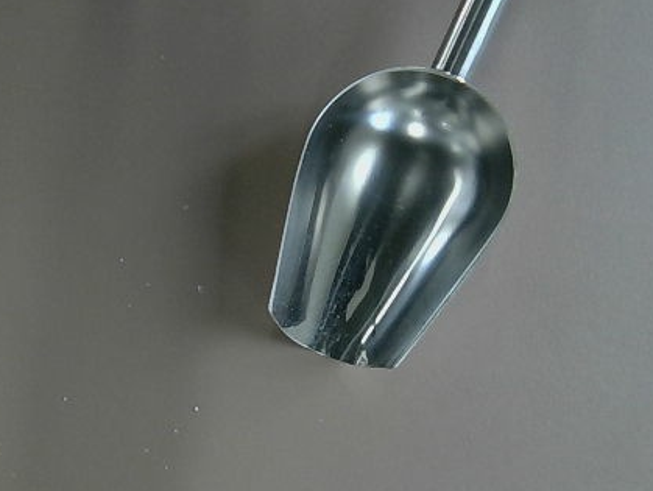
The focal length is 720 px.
Compute the depth of the spot at <423, 226> in camera coordinates. A rough figure will do. Use a full sentence.
Answer: The depth at the spot at <423, 226> is 351 millimetres.
How far does the camera sit from the spot at <134, 178>? A rough figure will do. Use a full sentence.
Answer: From the look of it, the spot at <134, 178> is 372 millimetres from the camera.
What's the depth of the spot at <275, 287> in this frame? A rough figure will do. Use a full sentence.
Answer: Seen from the camera, the spot at <275, 287> lies at a depth of 349 millimetres.
What is the Euclidean distance between the spot at <275, 287> and the spot at <423, 226>? A rough figure will do. Use a full sentence.
Answer: The 3D distance between the spot at <275, 287> and the spot at <423, 226> comes to 77 millimetres.
